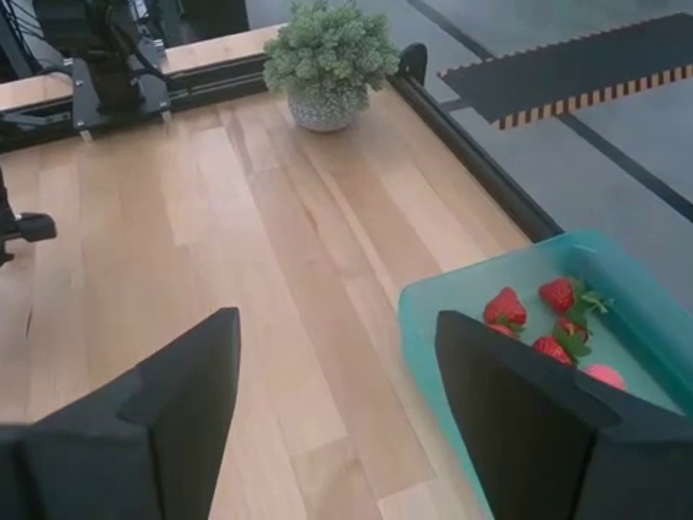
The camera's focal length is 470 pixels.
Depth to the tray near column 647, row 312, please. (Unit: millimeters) Around 380 mm
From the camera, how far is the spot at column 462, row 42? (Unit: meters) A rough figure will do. Around 2.67 m
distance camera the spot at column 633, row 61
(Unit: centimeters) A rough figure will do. Around 252 cm
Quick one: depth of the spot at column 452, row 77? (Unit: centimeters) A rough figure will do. Around 243 cm
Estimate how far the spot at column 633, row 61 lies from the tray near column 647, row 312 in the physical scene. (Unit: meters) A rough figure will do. Around 2.68 m
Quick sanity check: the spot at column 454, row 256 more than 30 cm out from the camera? Yep
